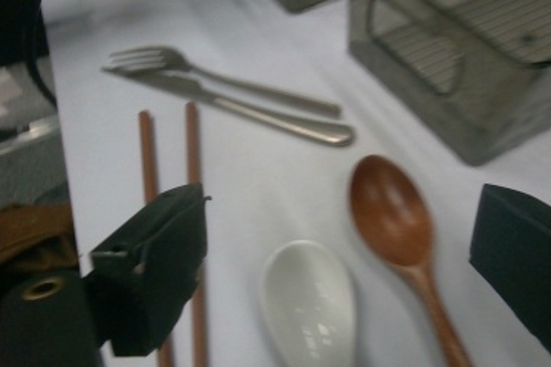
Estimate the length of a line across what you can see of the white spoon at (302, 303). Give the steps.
Real span ~ 4.4 cm
Endpoints: (260, 303), (355, 303)
Span in the image = 355 - 260 = 95 px
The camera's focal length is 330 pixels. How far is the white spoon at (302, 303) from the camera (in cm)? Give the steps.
Distance = focal length * real span / span in the image = 330 * 4.4 / 95 = 15.3 cm
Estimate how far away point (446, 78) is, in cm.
24.9
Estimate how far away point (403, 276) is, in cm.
16.5
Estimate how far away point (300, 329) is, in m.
0.15
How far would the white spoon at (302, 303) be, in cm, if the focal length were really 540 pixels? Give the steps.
Distance = focal length * real span / span in the image = 540 * 4.4 / 95 = 25.0 cm
